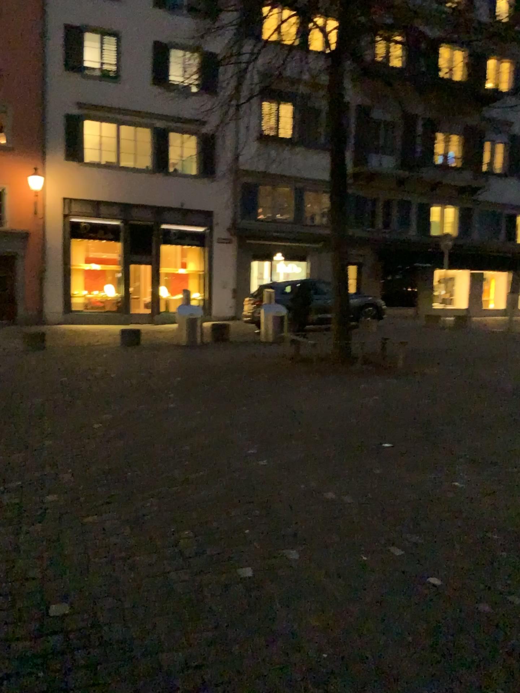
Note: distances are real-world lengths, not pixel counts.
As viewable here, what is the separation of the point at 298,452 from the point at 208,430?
0.90 m

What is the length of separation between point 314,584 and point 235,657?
583mm

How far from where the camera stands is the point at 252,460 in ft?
13.8

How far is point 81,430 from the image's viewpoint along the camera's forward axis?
15.6 feet

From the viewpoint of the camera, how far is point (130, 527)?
2.99 meters

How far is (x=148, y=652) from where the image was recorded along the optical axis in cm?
203

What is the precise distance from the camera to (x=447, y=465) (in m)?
4.16

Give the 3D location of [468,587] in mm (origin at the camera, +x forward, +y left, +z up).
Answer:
(2488, -909, -1079)

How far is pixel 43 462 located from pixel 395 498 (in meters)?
2.39

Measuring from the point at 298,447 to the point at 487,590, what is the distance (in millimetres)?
2223

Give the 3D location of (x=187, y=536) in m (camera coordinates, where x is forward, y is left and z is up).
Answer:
(2.90, 0.36, -1.00)

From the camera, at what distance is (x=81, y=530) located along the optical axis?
116 inches

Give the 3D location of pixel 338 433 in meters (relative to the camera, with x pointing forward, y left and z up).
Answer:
(4.98, -0.69, -0.82)

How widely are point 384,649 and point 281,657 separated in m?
0.37

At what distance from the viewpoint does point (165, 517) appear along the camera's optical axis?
3.14m

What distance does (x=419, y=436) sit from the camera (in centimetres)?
493

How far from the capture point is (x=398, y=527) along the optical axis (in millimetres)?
3084
